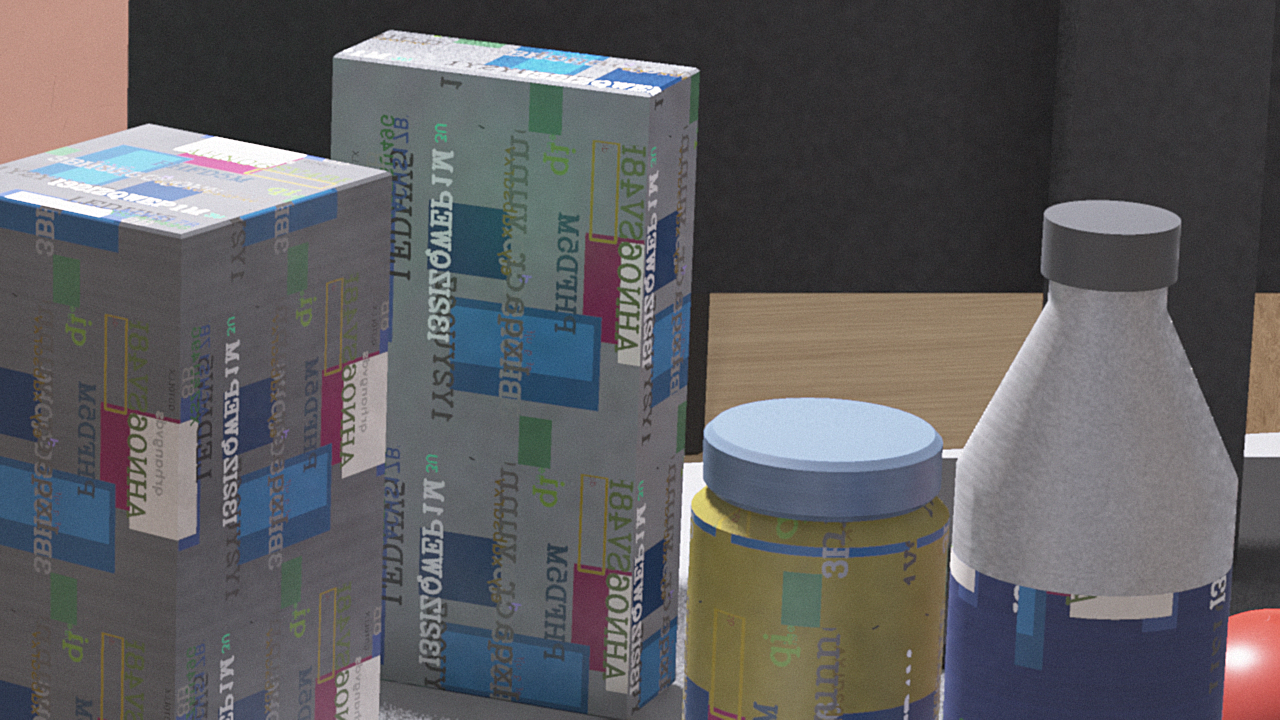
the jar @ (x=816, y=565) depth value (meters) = 1.31
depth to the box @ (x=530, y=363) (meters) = 1.44
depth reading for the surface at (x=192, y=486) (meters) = 1.17
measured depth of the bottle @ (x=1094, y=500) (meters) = 1.20
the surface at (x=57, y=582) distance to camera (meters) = 1.20
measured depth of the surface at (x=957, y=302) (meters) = 4.94
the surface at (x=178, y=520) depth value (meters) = 1.17
